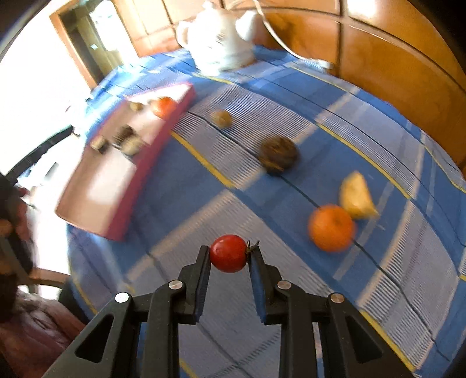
Width of the small red tomato located at column 229, row 248 greater than 0.47 inches?
(A) No
(B) Yes
Answer: B
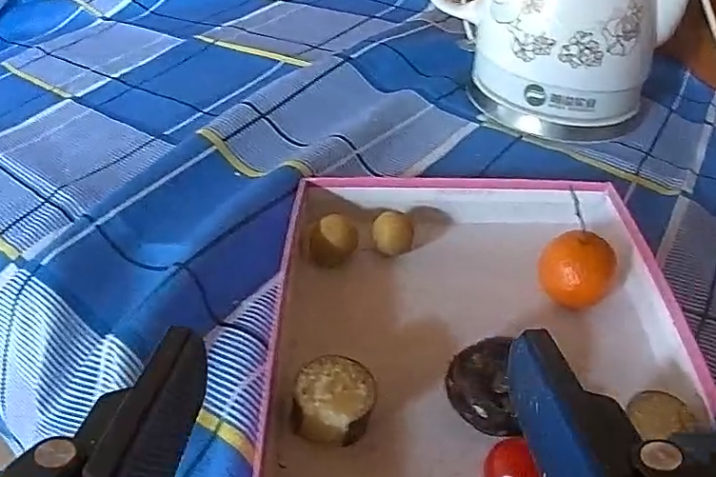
Width of the orange located at column 579, row 264 greater than 3 inches?
(A) Yes
(B) No
Answer: B
